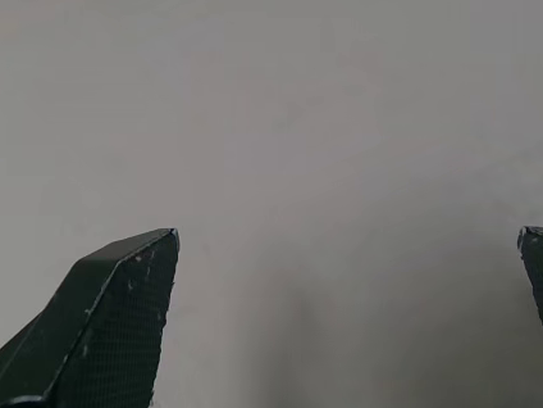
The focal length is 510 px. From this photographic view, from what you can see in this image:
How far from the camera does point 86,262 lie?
7.6 centimetres

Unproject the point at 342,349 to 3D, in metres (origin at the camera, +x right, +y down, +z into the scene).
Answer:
(0.020, 0.041, 0.142)

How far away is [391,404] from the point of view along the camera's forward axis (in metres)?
0.128

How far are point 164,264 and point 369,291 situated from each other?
0.244 feet

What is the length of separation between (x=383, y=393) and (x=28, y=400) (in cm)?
9.6

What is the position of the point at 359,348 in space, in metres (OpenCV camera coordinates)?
(0.025, 0.040, 0.140)

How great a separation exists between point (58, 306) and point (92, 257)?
12mm

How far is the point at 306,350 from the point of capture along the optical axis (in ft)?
0.475

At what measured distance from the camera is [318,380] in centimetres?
13.8

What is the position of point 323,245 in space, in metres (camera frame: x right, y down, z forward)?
(0.017, 0.014, 0.166)

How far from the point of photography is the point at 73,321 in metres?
0.065

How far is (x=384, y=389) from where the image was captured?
0.429ft

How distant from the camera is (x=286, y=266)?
164mm

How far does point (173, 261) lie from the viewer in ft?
0.334

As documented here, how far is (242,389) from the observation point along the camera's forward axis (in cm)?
14.2
